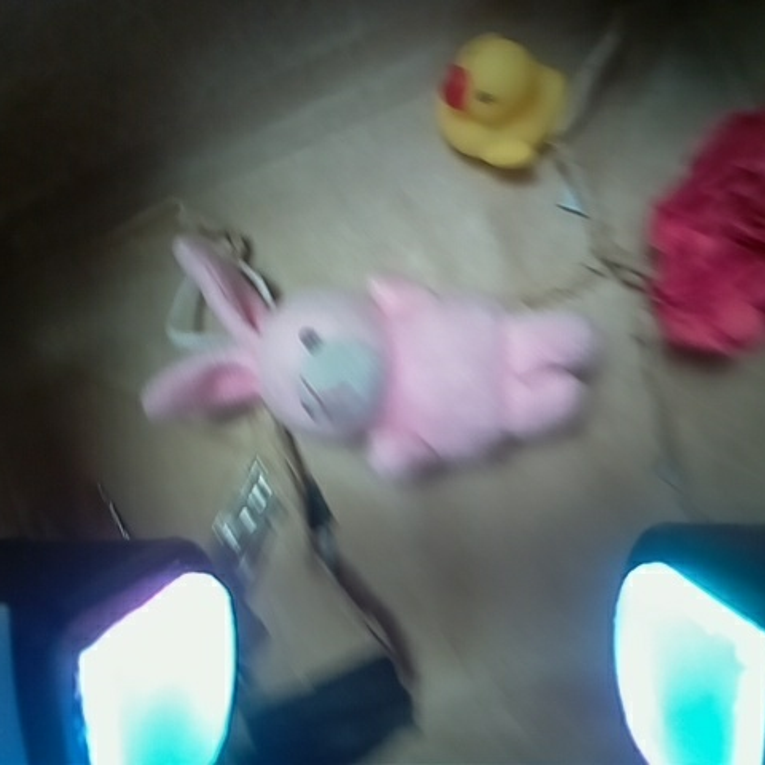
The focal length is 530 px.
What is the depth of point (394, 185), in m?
0.15
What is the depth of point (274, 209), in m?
0.15
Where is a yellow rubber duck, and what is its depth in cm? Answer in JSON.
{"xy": [499, 104], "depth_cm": 12.6}
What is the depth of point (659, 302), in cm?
12.9
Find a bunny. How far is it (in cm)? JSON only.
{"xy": [397, 375], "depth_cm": 11.9}
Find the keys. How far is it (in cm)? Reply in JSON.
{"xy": [244, 510], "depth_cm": 14.7}
